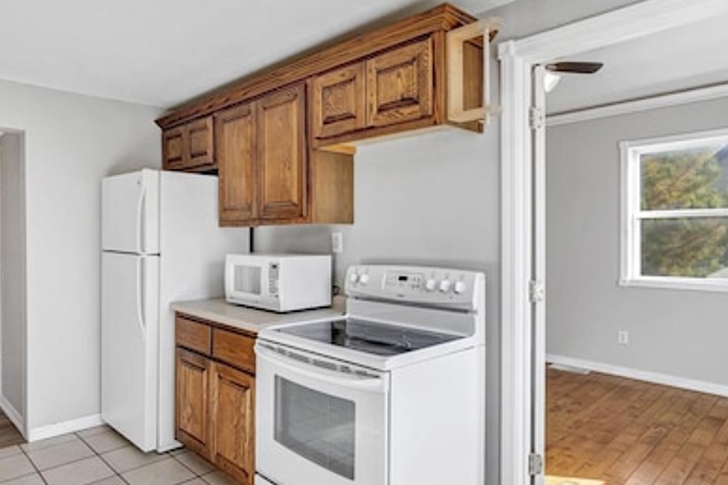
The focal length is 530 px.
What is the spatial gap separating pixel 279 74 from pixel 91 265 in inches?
76.0

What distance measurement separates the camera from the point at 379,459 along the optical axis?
72.7 inches

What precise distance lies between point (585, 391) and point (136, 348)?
11.7 ft

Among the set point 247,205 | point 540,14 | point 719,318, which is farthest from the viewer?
point 719,318

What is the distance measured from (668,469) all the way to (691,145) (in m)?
2.76

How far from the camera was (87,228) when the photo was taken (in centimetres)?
351

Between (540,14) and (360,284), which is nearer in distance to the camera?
(540,14)

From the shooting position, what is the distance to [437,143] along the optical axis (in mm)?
2537

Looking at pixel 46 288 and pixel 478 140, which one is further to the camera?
pixel 46 288

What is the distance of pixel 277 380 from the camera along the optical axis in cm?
226

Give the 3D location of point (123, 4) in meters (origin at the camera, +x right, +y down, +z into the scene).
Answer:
(-1.07, -1.05, 2.24)

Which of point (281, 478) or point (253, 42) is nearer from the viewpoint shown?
point (281, 478)

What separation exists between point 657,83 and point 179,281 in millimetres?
3959

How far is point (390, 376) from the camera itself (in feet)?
6.01

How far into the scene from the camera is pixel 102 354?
11.5 feet

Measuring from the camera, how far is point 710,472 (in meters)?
3.13

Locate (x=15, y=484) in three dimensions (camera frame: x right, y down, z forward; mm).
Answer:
(-1891, 1309, 2716)

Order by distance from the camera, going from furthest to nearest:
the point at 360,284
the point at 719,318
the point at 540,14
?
the point at 719,318, the point at 360,284, the point at 540,14

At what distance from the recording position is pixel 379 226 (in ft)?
9.26

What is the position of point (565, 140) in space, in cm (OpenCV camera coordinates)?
(194, -100, 528)

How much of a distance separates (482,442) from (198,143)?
2.54 meters

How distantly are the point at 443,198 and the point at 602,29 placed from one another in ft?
3.04

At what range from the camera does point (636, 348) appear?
16.0 ft
